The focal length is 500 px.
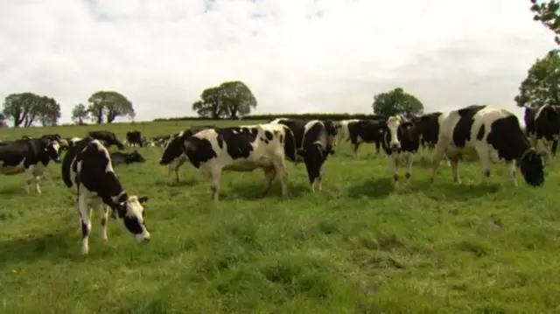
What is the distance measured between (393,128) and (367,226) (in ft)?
24.2

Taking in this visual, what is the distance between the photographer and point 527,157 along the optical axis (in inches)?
540

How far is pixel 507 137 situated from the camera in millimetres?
14188

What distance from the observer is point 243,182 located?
17688 millimetres

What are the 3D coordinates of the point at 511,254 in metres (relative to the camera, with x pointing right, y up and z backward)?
(3.53, -1.48, -7.57)

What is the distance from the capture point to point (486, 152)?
14547 mm

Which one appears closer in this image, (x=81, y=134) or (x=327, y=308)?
(x=327, y=308)

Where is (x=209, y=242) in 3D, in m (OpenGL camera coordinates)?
(-1.30, -1.59, -9.20)

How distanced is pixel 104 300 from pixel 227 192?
931 cm

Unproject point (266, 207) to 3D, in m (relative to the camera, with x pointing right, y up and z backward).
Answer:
(-0.34, -1.29, -12.59)

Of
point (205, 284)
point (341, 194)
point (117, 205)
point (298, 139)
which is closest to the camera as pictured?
point (205, 284)

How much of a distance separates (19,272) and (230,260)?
3.85 metres

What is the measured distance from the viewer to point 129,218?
9602 mm

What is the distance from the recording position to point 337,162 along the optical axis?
2331 centimetres

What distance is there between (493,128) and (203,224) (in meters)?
9.01

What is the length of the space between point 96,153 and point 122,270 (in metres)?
3.89

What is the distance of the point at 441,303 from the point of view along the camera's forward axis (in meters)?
5.70

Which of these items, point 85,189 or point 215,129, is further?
point 215,129

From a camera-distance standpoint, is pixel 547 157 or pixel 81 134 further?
pixel 81 134

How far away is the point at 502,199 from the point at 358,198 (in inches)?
141

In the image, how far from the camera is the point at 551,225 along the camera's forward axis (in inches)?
361

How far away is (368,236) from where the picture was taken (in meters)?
8.77

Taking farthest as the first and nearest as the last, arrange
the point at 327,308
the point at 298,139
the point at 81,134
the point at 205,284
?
the point at 81,134, the point at 298,139, the point at 205,284, the point at 327,308
